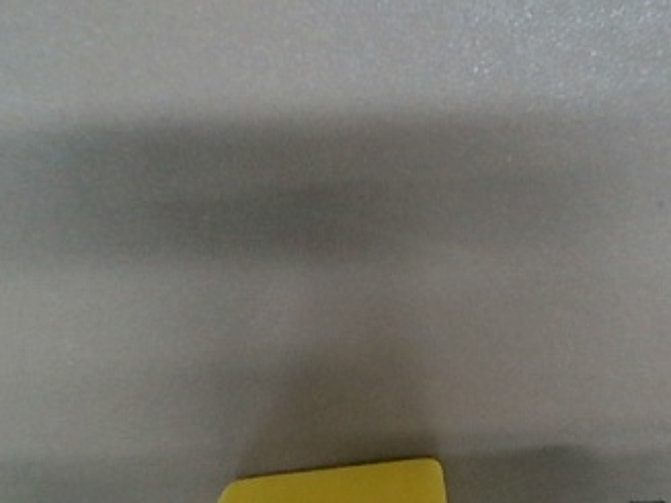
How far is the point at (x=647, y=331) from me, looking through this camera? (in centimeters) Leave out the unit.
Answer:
16.9
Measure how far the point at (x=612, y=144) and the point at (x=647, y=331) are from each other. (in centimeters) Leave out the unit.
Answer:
4.2
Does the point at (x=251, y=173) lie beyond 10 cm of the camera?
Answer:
Yes
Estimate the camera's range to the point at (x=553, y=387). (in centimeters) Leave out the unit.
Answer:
17.5
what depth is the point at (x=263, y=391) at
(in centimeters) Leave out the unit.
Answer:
18.4
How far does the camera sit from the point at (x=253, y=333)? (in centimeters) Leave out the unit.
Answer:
18.2
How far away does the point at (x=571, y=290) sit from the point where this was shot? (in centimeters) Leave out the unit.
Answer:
17.0
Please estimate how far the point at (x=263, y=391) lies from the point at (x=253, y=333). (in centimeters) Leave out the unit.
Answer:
1.4
